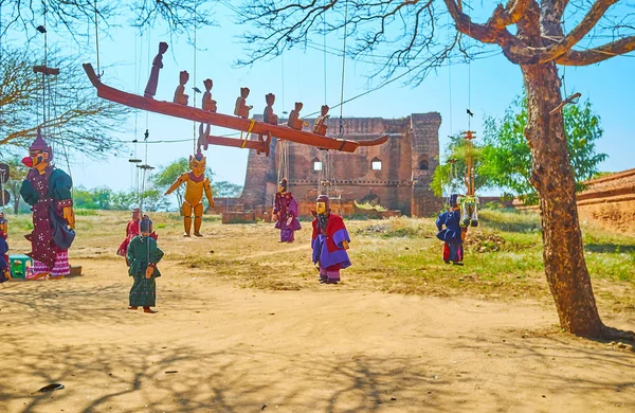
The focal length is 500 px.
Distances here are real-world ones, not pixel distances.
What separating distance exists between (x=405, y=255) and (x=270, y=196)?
61.1ft

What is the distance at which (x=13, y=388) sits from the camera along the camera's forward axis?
4.45m

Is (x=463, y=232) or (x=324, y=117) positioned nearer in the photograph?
(x=324, y=117)

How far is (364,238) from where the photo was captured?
63.2ft

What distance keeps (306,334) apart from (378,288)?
13.5 feet

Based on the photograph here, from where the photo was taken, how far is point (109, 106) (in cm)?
1102

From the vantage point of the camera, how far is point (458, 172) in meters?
27.4

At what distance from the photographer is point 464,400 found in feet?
14.2

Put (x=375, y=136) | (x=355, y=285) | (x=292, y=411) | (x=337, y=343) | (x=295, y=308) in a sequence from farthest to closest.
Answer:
(x=375, y=136) > (x=355, y=285) > (x=295, y=308) > (x=337, y=343) > (x=292, y=411)

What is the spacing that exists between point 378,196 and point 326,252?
27929 mm

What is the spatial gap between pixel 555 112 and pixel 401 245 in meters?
11.7

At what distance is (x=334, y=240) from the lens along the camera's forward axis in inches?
250

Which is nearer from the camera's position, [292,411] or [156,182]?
[292,411]

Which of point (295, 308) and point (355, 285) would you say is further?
point (355, 285)

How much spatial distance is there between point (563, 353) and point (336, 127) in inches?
1011

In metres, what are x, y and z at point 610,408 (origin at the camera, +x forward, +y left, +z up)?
(4.13, -2.41, -1.66)

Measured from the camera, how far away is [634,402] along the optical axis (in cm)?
423

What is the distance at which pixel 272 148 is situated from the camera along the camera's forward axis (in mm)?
33656

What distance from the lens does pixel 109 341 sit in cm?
604

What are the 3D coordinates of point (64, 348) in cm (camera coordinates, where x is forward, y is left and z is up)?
(562, 284, -159)

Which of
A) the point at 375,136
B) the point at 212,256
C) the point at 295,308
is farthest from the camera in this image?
the point at 375,136

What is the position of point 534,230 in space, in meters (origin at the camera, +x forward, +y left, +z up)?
(19.14, -8.30, -0.91)

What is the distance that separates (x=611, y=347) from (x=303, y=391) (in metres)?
3.88
